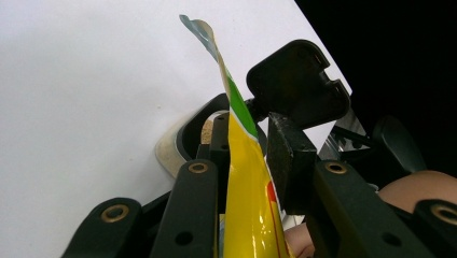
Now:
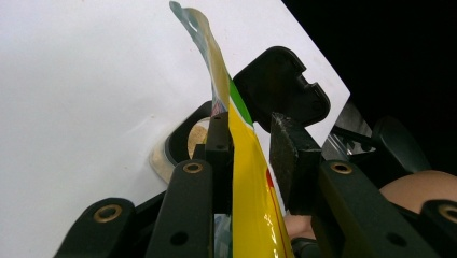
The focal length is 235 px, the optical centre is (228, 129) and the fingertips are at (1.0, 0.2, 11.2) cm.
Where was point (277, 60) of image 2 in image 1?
[299, 54]
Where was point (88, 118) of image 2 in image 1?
[92, 106]
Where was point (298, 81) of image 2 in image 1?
[319, 77]
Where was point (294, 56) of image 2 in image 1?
[319, 51]
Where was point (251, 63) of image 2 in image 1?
[270, 56]
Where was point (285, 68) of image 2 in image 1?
[306, 63]
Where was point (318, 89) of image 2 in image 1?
[340, 86]
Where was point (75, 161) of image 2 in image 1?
[78, 151]
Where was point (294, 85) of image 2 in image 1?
[315, 81]
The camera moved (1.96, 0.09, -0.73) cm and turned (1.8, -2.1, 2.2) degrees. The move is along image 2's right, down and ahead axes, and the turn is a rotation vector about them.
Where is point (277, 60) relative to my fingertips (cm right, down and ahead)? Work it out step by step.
Same point in image 1: (299, 54)
Lens distortion: small
With the camera's turn undone = (299, 54) rotated by (-1.8, 2.1, -2.2) degrees = (305, 58)
Parallax in x = 305 - 277 = 28 px
Pixels from centre = 305 - 228 = 77 px
Depth = (focal length * move right - pixels from centre * move ahead) / parallax = (235 * 1.96 - 77 * (-0.73)) / 28 = (460.6 - (-56.21)) / 28 = 516.81 / 28 = 18.5 cm
Right of the camera = (x - centre x) * depth / focal length = (277 - 228) * 18.5 / 235 = 3.9 cm
Down from the camera = (y - centre y) * depth / focal length = (60 - 129) * 18.5 / 235 = -5.4 cm
Offset = (right, down, depth) - fingertips = (3.9, -5.4, 18.5) - (1.0, 0.2, 11.2) = (2.9, -5.6, 7.3) cm
Between the fingers? no
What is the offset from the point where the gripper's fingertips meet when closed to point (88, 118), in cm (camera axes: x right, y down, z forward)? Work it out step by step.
Same point in image 1: (92, 106)
Lens distortion: small
With the camera's turn undone = (92, 106) rotated by (-1.8, 2.1, -2.2) degrees = (103, 119)
Parallax in x = 103 - 88 = 15 px
Pixels from centre = 103 - 228 = -125 px
Depth = (focal length * move right - pixels from centre * move ahead) / parallax = (235 * 1.96 - (-125) * (-0.73)) / 15 = (460.6 - 91.25) / 15 = 369.35 / 15 = 24.6 cm
Right of the camera = (x - centre x) * depth / focal length = (88 - 228) * 24.6 / 235 = -14.7 cm
Down from the camera = (y - centre y) * depth / focal length = (118 - 129) * 24.6 / 235 = -1.2 cm
Offset = (right, down, depth) - fingertips = (-14.7, -1.2, 24.6) - (1.0, 0.2, 11.2) = (-15.7, -1.4, 13.4) cm
Between the fingers? no
